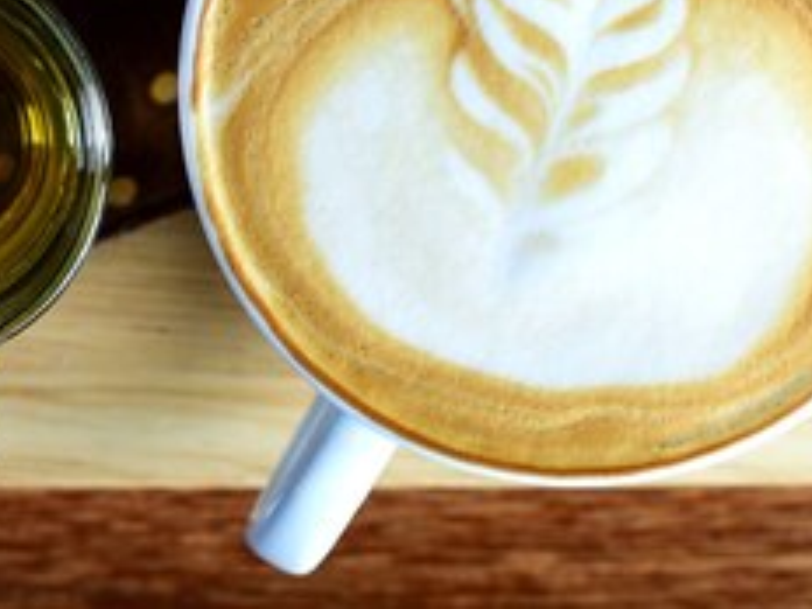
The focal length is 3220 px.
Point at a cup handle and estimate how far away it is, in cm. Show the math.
Location: (316, 488)
Edges: (271, 561), (358, 418)
Span in pixels = sqrt((358 - 271)**2 + (561 - 418)**2) = 167 px
True span ~ 2.3 cm
Depth = focal length * true span / span in pixels = 3220 * 2.3 / 167 = 44.3 cm
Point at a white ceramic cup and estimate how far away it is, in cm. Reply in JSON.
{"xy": [334, 421], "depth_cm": 43.1}
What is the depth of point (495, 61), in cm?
43.5
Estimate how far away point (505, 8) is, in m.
0.435
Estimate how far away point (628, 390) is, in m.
0.433
